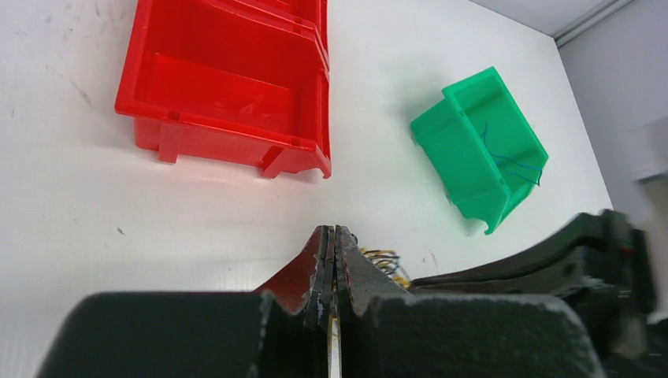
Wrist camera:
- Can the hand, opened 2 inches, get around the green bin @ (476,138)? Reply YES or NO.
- NO
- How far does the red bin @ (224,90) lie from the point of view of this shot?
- 13.4 inches
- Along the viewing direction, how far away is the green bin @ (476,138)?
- 15.1 inches
